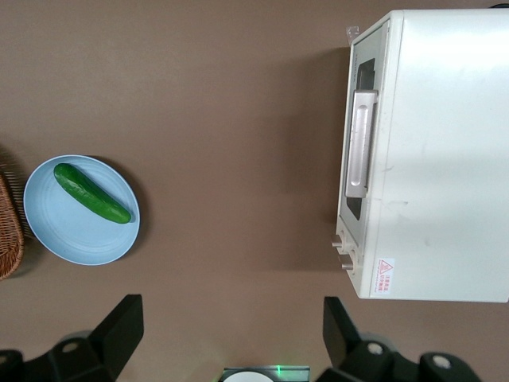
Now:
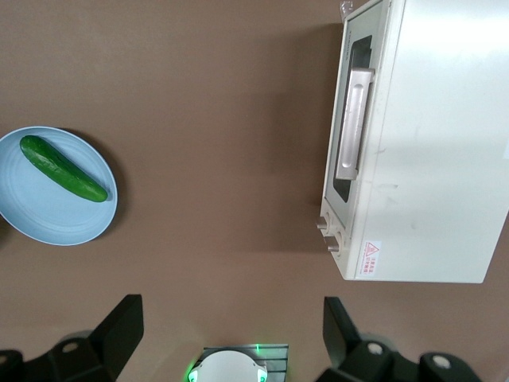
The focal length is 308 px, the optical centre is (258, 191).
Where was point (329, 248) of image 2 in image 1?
[343, 266]
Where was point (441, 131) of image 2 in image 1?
[448, 147]
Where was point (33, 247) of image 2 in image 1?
[63, 267]
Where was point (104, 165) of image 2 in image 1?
[128, 189]
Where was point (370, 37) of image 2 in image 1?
[373, 59]
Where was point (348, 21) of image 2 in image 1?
[354, 44]
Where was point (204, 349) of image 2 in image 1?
[225, 370]
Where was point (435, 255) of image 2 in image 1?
[453, 272]
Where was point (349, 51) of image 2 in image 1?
[356, 73]
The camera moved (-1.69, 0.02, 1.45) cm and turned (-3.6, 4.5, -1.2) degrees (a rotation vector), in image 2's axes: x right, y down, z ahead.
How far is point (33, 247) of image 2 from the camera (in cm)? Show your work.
In image 1: (63, 267)
Lens distortion: small
Without the rotation = (63, 267) rotated by (3.6, -4.5, 1.2) degrees = (29, 246)
Parallax in x = 29 - 33 = -4 px, too small to triangulate
Depth by eye ≈ 61.0 cm
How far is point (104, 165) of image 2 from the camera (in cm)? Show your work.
In image 1: (128, 189)
Lens distortion: small
Without the rotation = (128, 189) rotated by (3.6, -4.5, 1.2) degrees = (98, 166)
Parallax in x = 98 - 104 = -6 px, too small to triangulate
Depth by eye ≈ 54.2 cm
